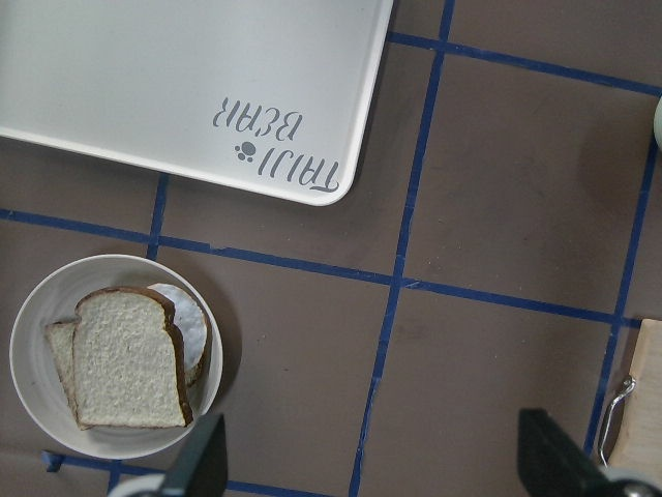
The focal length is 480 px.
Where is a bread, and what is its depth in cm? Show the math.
Location: (129, 383)
Endpoints: (125, 287), (134, 427)
Span in pixels = √((134 − 125)² + (427 − 287)²) = 140 px
Actual span ≈ 13.3 cm
Distance = focal length × actual span ÷ span in pixels = 480 × 13.3 ÷ 140 = 45.6 cm
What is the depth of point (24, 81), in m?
0.45
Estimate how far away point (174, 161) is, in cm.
46.4
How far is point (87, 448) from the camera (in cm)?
45.7
